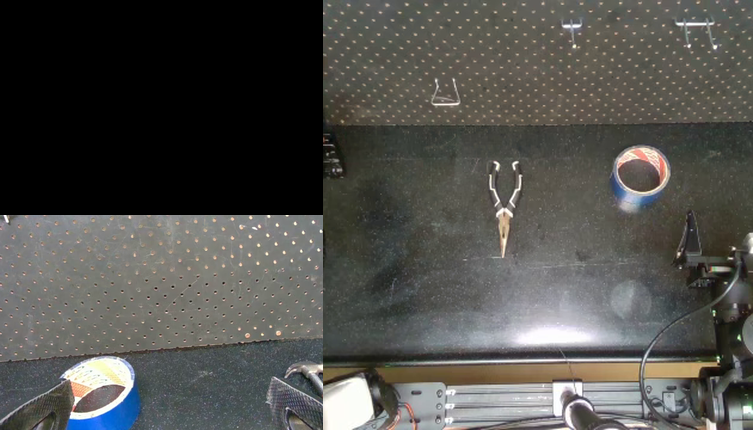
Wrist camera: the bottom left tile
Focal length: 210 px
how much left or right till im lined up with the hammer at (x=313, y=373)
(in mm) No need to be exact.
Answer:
Best guess: 183mm to the right.
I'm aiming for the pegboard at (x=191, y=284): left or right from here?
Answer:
Should be right.
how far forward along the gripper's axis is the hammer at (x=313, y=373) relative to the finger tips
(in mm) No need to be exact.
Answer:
About 134mm, forward only.
